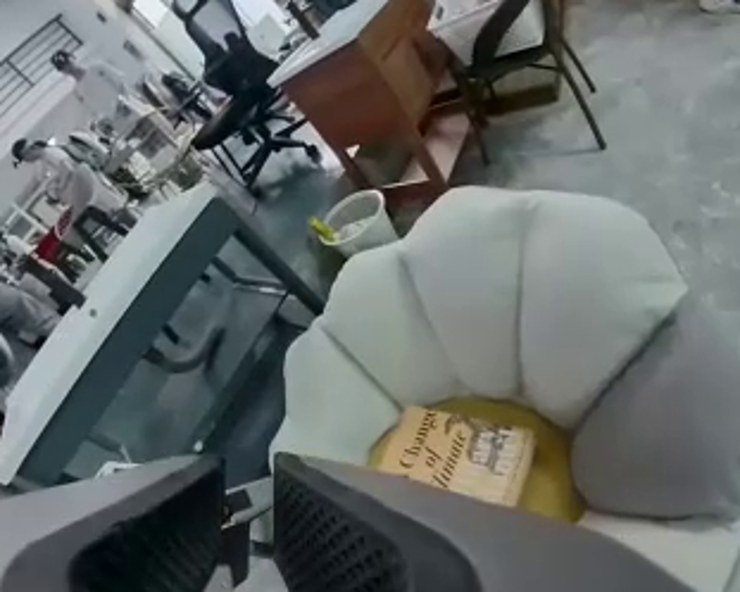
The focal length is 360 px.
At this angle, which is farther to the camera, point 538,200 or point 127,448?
point 127,448

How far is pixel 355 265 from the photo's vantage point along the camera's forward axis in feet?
2.56

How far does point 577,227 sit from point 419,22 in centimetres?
122.9

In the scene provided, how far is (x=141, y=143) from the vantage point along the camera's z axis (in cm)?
181.7

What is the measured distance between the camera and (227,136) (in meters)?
1.74

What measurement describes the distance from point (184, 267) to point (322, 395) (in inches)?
16.09

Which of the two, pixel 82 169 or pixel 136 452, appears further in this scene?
pixel 82 169

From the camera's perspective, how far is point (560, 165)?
1382mm

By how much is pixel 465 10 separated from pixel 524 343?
1.18 metres

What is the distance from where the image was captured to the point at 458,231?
62.4cm

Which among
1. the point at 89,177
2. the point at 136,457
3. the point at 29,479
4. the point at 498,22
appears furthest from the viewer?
the point at 89,177

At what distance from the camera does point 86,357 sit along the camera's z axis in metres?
0.51

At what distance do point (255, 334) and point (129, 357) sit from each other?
1.200 feet

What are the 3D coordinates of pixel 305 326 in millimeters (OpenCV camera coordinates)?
(-212, 106, 1201)

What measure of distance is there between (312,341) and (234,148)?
7.104ft

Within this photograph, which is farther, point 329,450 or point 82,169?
point 82,169

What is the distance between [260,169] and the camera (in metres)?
2.01

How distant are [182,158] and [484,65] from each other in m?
1.51

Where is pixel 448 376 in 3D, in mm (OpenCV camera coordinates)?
(167, 167, 774)

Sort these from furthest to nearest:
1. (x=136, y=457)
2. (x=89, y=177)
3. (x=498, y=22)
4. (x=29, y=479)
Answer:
(x=89, y=177), (x=498, y=22), (x=136, y=457), (x=29, y=479)

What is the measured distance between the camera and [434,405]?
2.587 feet

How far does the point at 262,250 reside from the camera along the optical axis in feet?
2.73

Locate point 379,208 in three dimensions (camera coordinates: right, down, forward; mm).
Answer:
(43, -328, 1358)
